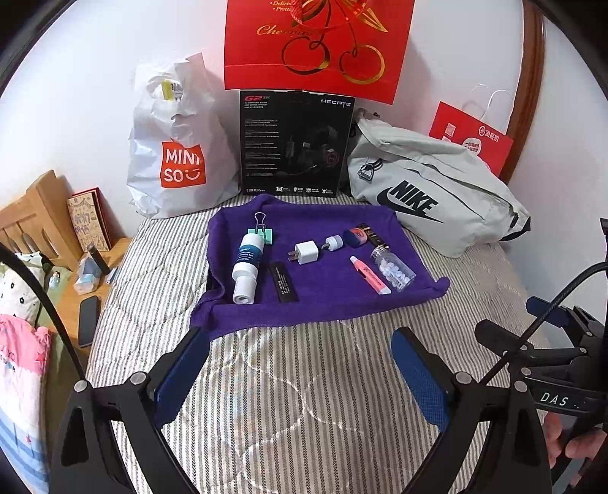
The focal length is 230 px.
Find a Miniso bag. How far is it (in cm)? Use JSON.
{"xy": [175, 151], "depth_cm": 31.5}
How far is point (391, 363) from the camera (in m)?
0.274
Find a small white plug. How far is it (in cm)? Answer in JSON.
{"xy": [333, 243], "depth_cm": 37.9}
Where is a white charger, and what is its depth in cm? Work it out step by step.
Pixel: (304, 252)
Endpoints: (289, 256), (318, 249)
Span in pixels = √((318 - 289)² + (256 - 249)²) = 30 px
True span ≈ 4.7 cm
Depth = focal length · true span / span in pixels = 230 · 4.7 / 30 = 36.0 cm
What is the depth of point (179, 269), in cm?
34.9
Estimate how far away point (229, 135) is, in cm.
39.7
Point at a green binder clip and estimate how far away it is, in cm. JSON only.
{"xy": [262, 230], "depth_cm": 38.6}
